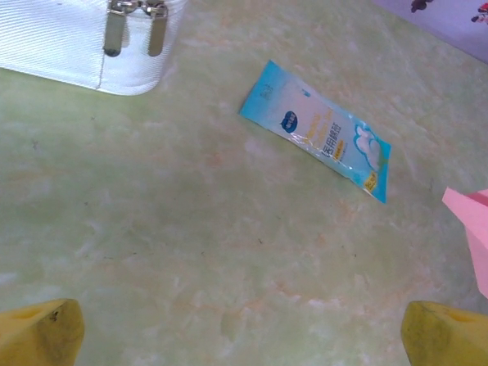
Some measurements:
The fingertips would draw level with the paper at pixel x=477, y=209 after a forward move of 17.3 cm.
The fingertips would draw level with the light-blue packet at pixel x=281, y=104 after a forward move of 25.8 cm.
The lateral correction needed for the paper at pixel x=477, y=209 is to the right.
